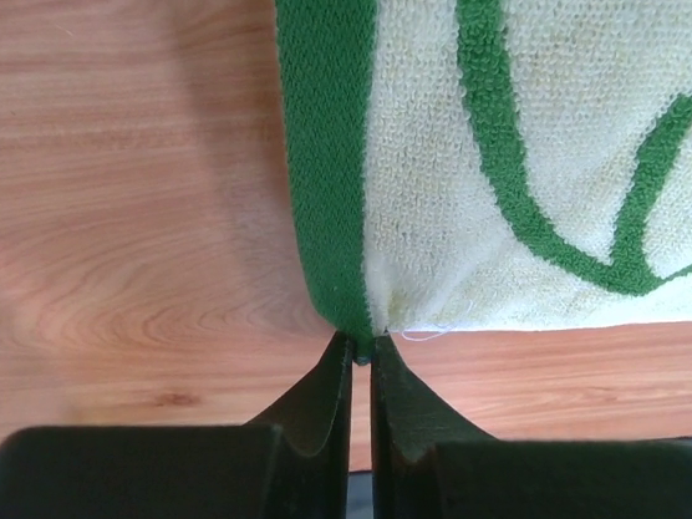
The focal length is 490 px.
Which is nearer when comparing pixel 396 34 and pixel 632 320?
pixel 396 34

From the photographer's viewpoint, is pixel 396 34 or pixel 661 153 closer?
pixel 396 34

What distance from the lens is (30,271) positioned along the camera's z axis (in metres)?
0.12

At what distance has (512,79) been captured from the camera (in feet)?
0.27

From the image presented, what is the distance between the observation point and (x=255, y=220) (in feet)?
0.36

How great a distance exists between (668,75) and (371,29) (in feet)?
0.18

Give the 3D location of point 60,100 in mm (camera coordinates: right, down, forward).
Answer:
(-48, -27, 84)

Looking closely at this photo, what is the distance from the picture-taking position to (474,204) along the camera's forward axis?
106 mm

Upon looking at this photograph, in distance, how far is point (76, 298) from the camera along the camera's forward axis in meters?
0.13

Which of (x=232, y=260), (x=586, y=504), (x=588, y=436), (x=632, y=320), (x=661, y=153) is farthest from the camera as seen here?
(x=588, y=436)

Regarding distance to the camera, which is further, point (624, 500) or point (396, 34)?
point (396, 34)

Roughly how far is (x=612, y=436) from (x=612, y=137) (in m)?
0.23

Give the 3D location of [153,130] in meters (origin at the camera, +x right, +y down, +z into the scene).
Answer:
(-0.035, -0.023, 0.089)

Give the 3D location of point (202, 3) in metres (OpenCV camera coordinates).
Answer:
(-0.021, -0.038, 0.073)

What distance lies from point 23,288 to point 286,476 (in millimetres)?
116

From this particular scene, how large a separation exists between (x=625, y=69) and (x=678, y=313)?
3.91 inches

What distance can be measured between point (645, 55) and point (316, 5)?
56mm

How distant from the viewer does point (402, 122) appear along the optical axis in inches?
3.51

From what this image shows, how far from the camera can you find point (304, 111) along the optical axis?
8.6cm

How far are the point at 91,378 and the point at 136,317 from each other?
43 millimetres

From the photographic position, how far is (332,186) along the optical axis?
0.10 metres

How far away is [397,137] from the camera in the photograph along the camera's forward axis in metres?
0.09

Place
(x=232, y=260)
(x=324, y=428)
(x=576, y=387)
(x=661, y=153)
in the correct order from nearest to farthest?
1. (x=324, y=428)
2. (x=661, y=153)
3. (x=232, y=260)
4. (x=576, y=387)
